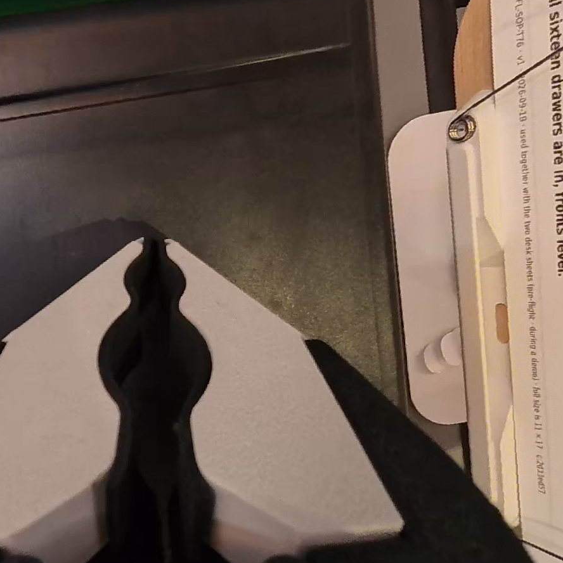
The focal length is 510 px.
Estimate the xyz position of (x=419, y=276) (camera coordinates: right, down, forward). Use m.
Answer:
(0.091, -0.002, 0.406)

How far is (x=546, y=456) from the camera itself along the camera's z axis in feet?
0.904

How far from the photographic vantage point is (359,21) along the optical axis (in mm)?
158

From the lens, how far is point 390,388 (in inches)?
6.86

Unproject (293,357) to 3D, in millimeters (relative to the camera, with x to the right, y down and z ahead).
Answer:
(1, 14, 95)

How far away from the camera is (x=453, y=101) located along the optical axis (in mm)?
398

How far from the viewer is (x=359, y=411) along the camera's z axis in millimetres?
85

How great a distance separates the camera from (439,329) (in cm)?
41.4

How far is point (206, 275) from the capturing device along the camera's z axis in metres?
0.114

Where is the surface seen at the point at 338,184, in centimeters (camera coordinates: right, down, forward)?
(1.4, -2.8, 16.2)

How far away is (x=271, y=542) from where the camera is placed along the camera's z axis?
6.5cm

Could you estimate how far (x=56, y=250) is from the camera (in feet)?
0.466
